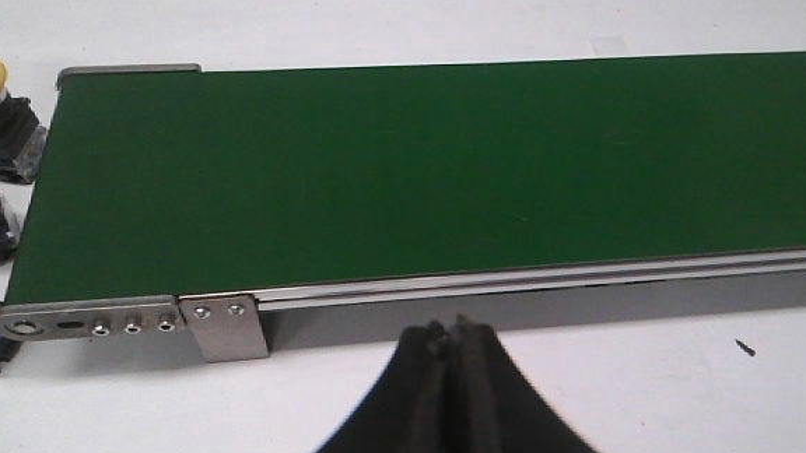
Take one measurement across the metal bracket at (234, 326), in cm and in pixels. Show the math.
Real size ~ 3.4 cm
Opposite edges: (190, 331), (261, 324)
Apparent size = sqrt((261 - 190)**2 + (331 - 324)**2) = 71 px
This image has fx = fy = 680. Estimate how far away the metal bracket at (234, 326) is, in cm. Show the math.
Distance from the camera = focal length * real size / apparent size = 680 * 3.4 / 71 = 32.6 cm
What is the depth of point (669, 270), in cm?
35.7
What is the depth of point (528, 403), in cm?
9.0
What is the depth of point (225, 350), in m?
0.362
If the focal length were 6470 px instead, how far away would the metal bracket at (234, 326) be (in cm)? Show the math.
Distance from the camera = focal length * real size / apparent size = 6470 * 3.4 / 71 = 309.8 cm
